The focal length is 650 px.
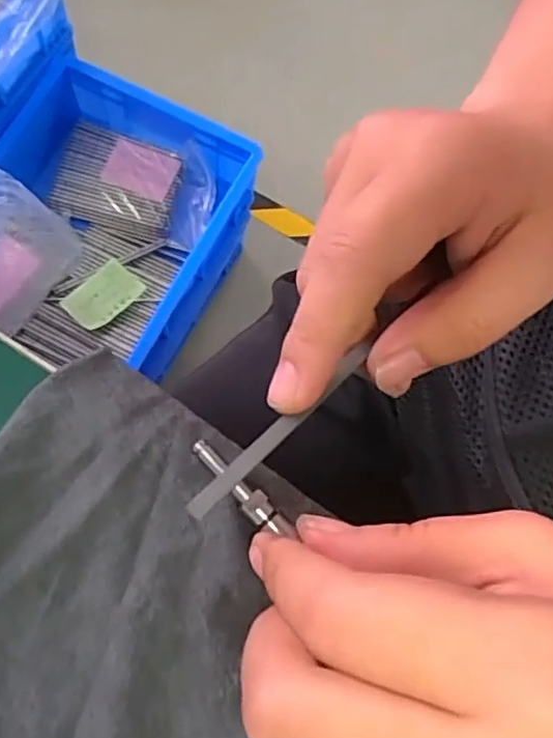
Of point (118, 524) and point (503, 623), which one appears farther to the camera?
point (118, 524)

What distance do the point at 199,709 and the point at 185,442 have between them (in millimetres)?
66

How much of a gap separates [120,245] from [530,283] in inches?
28.62

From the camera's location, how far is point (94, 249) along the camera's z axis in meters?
0.823

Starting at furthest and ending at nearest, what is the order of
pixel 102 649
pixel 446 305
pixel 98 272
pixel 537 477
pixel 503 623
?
pixel 98 272 → pixel 537 477 → pixel 446 305 → pixel 102 649 → pixel 503 623

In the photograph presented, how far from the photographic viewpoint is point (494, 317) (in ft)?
0.595

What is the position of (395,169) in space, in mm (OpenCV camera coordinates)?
(29, -51, 168)

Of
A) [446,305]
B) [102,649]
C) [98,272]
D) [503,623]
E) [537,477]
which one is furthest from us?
[98,272]

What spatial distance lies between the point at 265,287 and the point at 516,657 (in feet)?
3.022

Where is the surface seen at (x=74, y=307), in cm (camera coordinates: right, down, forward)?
(-25.5, -7.8, 77.8)

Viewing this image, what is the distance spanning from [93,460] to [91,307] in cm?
64.7

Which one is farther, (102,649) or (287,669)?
(102,649)

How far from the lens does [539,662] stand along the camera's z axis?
0.115 metres

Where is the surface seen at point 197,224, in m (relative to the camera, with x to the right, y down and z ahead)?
(-0.111, -0.193, 0.845)

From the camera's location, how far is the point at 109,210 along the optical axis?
33.23 inches

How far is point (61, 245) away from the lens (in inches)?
30.17

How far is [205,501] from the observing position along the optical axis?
0.154 meters

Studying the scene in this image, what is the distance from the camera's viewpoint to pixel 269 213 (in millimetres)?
993

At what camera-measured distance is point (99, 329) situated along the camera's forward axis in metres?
0.778

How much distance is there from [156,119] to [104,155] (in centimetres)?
9.2

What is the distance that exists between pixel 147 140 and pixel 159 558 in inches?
31.11

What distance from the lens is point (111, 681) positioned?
15.8 centimetres

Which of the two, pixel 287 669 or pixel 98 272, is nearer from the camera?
pixel 287 669
